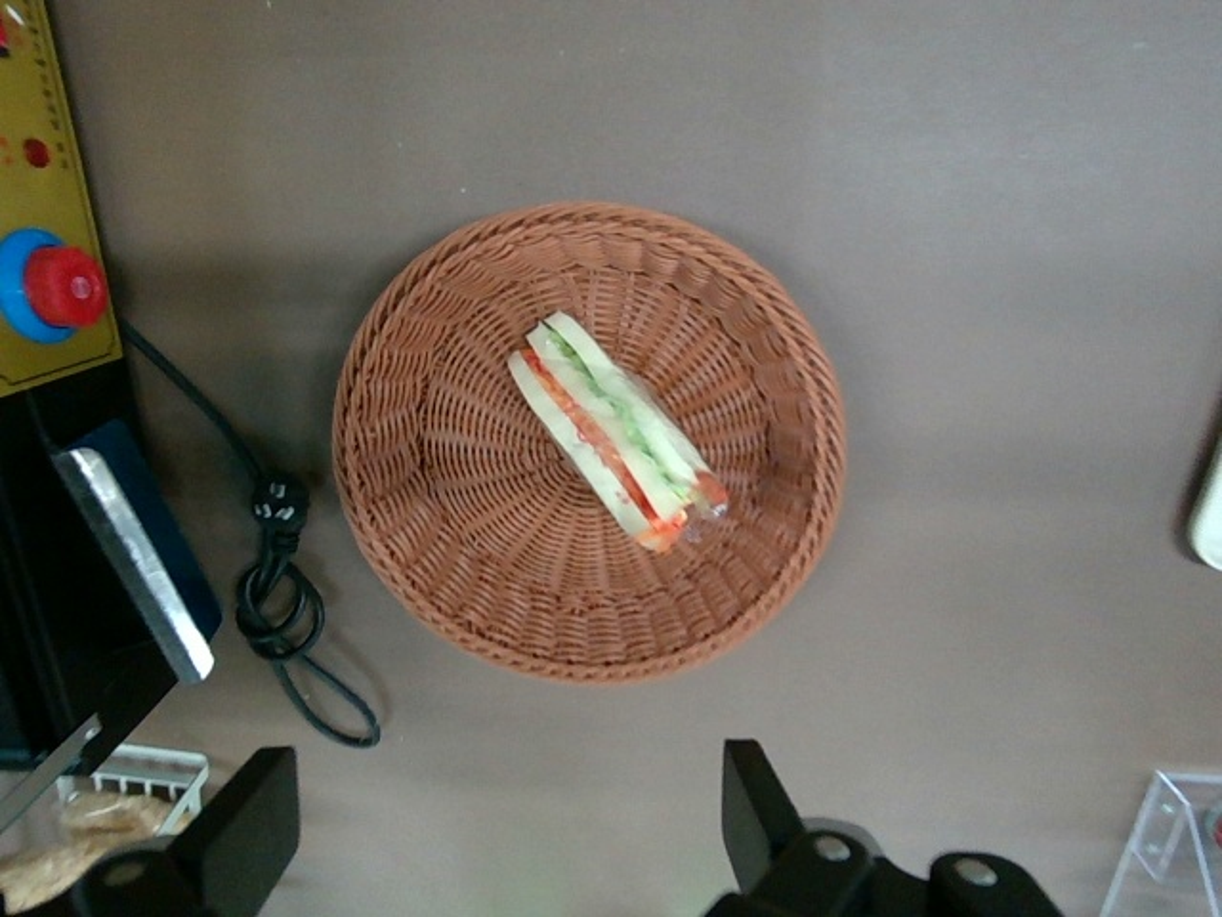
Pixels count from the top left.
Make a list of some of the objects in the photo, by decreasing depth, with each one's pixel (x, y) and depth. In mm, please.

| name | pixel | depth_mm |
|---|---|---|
| white object | [178, 778] | 574 |
| brown wicker basket | [451, 490] | 477 |
| black power cable | [281, 501] | 462 |
| wrapped sandwich | [648, 474] | 355 |

